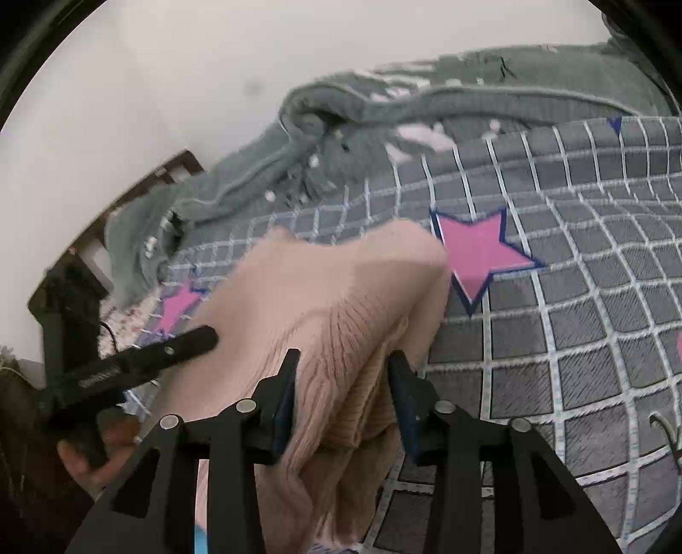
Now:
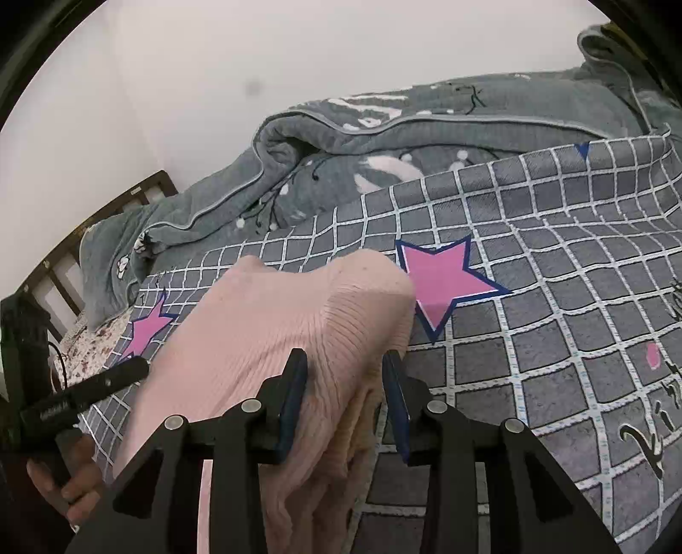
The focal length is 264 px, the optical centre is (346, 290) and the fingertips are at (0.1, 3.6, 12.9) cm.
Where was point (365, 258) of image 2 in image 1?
[397, 231]
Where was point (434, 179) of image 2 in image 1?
[468, 148]
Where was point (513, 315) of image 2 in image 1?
[550, 289]
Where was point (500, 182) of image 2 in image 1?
[534, 153]
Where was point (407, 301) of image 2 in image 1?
[435, 275]
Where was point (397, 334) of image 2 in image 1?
[426, 308]
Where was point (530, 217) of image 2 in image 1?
[565, 190]
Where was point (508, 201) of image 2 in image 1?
[542, 172]
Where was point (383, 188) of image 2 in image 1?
[416, 158]
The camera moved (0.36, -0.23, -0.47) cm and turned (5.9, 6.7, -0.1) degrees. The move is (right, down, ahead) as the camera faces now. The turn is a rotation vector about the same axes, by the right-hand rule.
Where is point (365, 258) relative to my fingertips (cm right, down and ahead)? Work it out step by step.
Match in image 1: (397, 231)
Lens distortion: small
Corrected for the turn = (397, 231) rotated by (-5.9, -6.7, 0.1) degrees = (365, 260)
Shift in y = 260 - 258 = 2 px, too small to triangulate
Estimated depth ≈ 19.2 cm
Right of the camera = (x - centre x) × depth / focal length = (365 - 346) × 19.2 / 264 = 1.4 cm
Down from the camera = (y - centre y) × depth / focal length = (258 - 290) × 19.2 / 264 = -2.3 cm
From the fingertips = (right, down, depth) - fingertips = (1.4, -2.3, 19.2) - (0.1, 3.6, 12.9) = (1.3, -5.9, 6.3) cm
Would closing now pinch that exact spot? no
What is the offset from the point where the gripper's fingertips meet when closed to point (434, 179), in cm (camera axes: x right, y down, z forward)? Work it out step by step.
Match in image 1: (468, 148)
Lens distortion: too large to triangulate
Estimated depth ≈ 28.2 cm
Right of the camera ≈ 10.6 cm
Down from the camera ≈ -13.3 cm
From the fingertips = (right, down, depth) - fingertips = (10.6, -13.3, 28.2) - (0.1, 3.6, 12.9) = (10.5, -16.9, 15.3) cm
Would closing now pinch that exact spot? no
